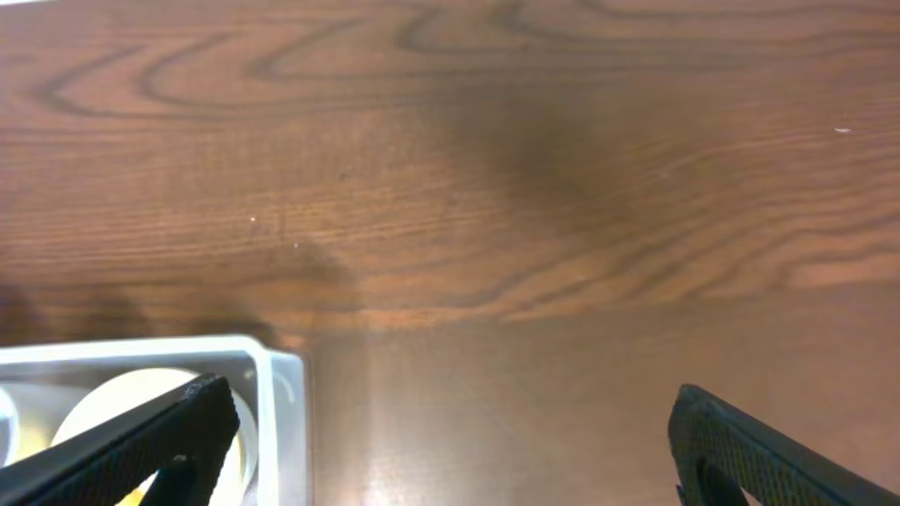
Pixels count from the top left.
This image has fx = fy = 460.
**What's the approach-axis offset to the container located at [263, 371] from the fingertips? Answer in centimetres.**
The container located at [263, 371]: 13.4 centimetres.

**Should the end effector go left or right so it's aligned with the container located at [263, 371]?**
For the container located at [263, 371], it's left.

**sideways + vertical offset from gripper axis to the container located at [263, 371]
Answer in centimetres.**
Move 10.5 centimetres left and 9.9 centimetres down.

